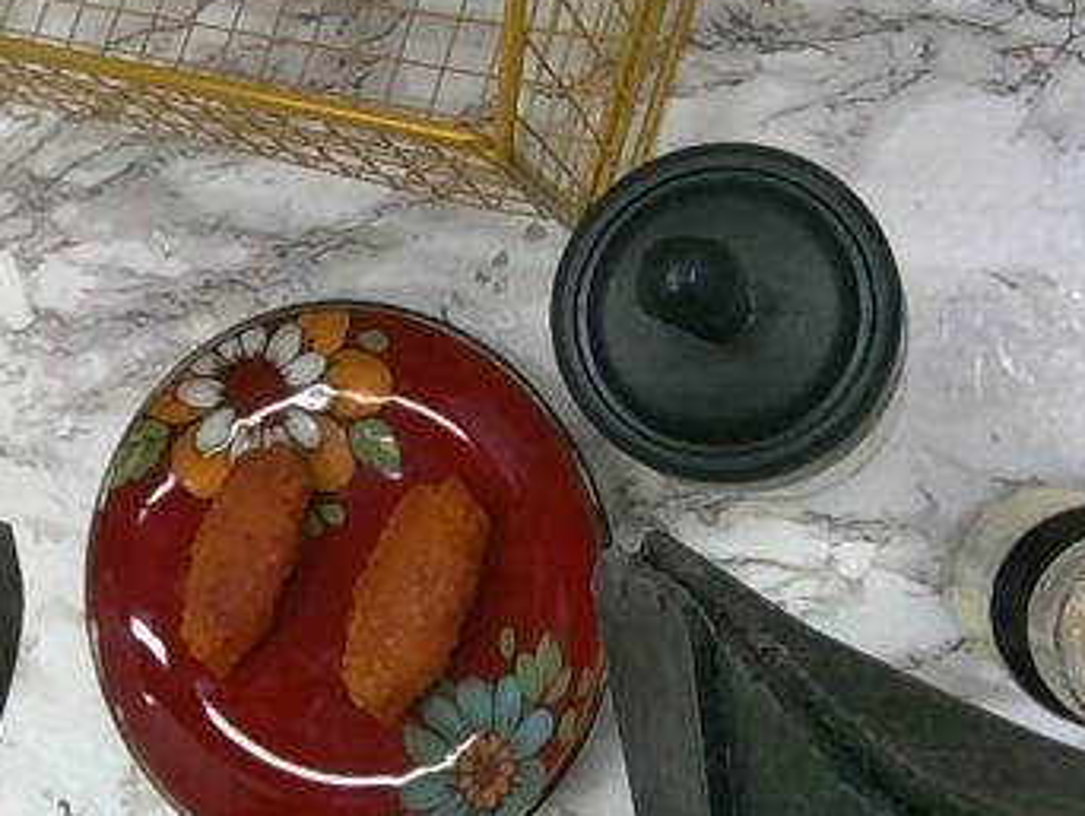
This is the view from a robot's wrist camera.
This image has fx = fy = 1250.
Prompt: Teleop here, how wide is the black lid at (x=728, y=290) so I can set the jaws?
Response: 6.1 cm

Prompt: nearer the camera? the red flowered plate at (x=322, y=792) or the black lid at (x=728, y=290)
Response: the black lid

